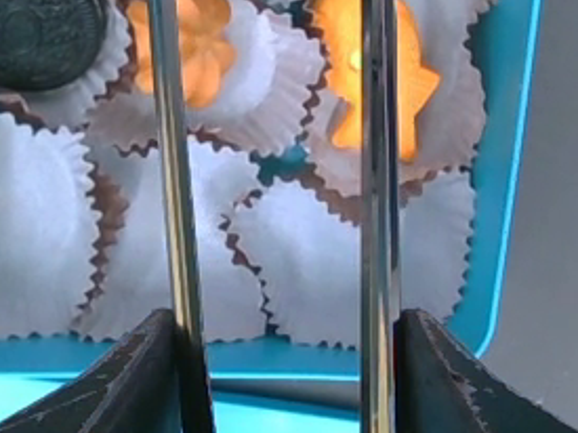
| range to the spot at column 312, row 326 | 26.7 cm. |
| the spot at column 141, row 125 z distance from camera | 24.7 cm. |
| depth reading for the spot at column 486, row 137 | 25.8 cm. |
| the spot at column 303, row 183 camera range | 26.0 cm. |
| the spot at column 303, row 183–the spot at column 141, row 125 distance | 5.3 cm. |
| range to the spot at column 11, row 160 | 25.5 cm. |
